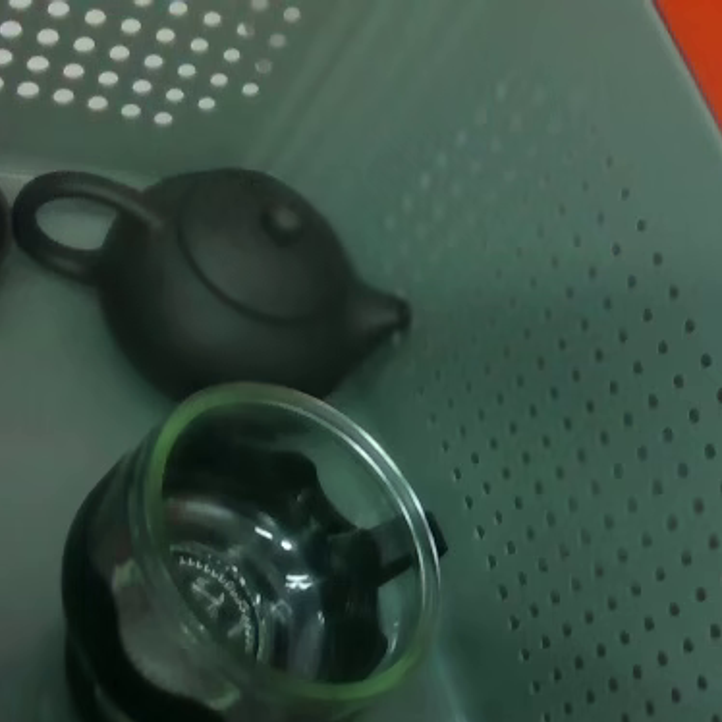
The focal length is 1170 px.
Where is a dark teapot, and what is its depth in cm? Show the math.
Location: (226, 280)
Endpoints: (122, 346), (286, 188)
Size in pixels = √((286 - 122)² + (346 - 188)²) = 228 px
Actual size ≈ 6.9 cm
Depth = focal length · actual size / size in pixels = 1170 · 6.9 / 228 = 35.4 cm
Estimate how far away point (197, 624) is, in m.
0.23
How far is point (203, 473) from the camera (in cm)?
28.1
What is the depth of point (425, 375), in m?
0.38
